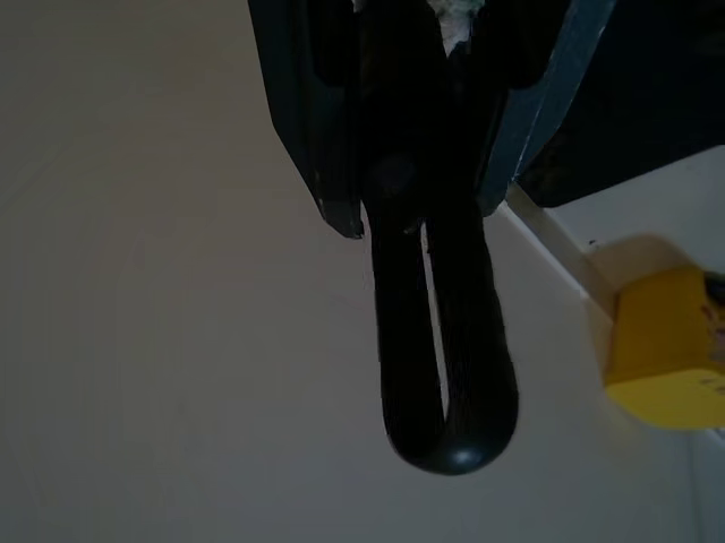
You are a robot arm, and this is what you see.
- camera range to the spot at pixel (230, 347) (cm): 43.0
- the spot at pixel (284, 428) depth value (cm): 44.4
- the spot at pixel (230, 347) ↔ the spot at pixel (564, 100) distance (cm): 40.5
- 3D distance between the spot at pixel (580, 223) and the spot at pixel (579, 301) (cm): 15.8
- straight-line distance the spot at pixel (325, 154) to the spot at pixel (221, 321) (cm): 38.7
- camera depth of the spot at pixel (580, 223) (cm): 88.3
